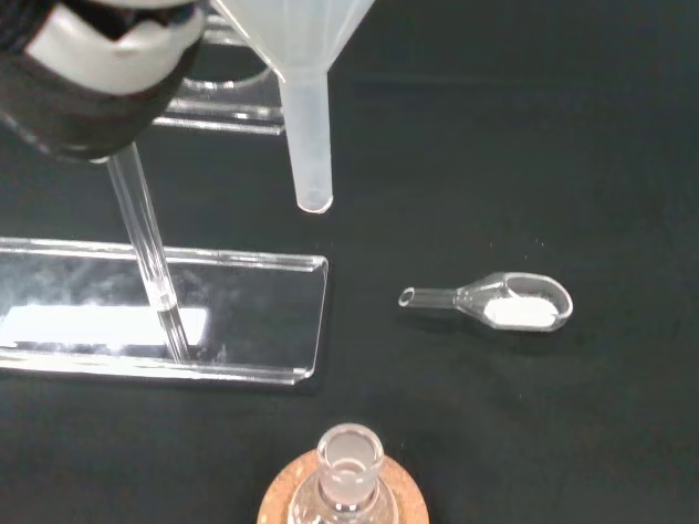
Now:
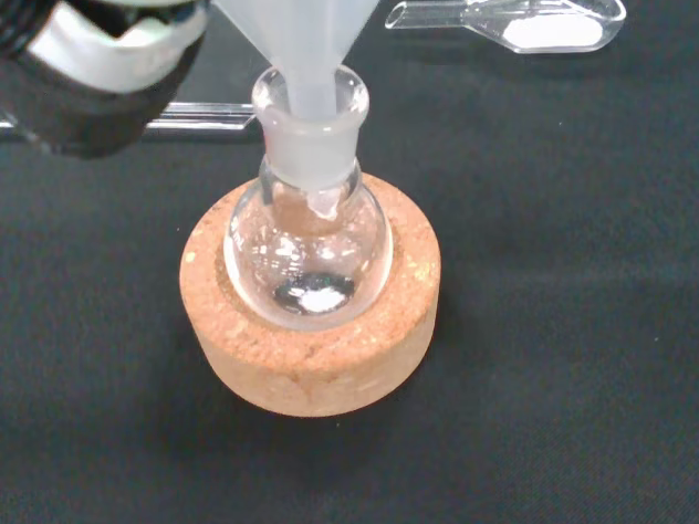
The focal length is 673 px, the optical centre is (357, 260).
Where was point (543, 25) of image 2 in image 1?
[512, 307]
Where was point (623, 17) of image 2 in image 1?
[570, 311]
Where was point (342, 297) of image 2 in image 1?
out of view
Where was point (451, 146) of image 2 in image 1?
[442, 410]
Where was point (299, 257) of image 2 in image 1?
out of view
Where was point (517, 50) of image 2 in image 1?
[493, 326]
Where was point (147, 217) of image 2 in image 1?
[225, 461]
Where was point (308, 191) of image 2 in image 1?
[345, 505]
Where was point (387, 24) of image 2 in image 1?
[401, 302]
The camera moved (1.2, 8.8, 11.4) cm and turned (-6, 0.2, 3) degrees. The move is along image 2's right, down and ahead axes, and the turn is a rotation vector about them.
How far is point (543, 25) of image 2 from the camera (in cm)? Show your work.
Match in image 1: (512, 307)
Lens distortion: small
Without the rotation = (512, 307) rotated by (6, -0.2, -3) degrees = (510, 228)
Parallax in y = 228 − 25 = 203 px
Pixels from centre = 228 − 260 = -32 px
Depth = (focal length × move down − pixels from centre × move ahead) ÷ parallax = (673 × 8.8 − (-32) × 11.4) ÷ 203 = (5922.4 − (-364.8)) ÷ 203 = 6287.2 ÷ 203 = 31.0 cm
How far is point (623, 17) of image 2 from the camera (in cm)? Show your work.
Match in image 1: (570, 311)
Lens distortion: small
Without the rotation = (570, 311) rotated by (6, -0.2, -3) degrees = (568, 229)
Parallax in y = 229 − 17 = 212 px
Pixels from centre = 229 − 260 = -31 px
Depth = (focal length × move down − pixels from centre × move ahead) ÷ parallax = (673 × 8.8 − (-31) × 11.4) ÷ 212 = (5922.4 − (-353.4)) ÷ 212 = 6275.8 ÷ 212 = 29.6 cm
